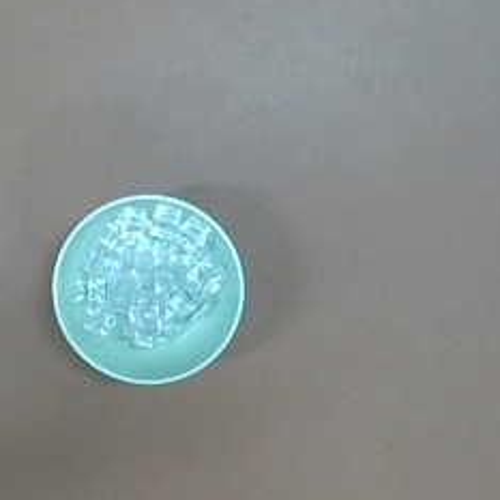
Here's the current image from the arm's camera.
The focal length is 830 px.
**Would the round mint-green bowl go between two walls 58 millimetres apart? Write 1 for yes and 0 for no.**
0

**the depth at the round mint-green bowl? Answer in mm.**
599 millimetres

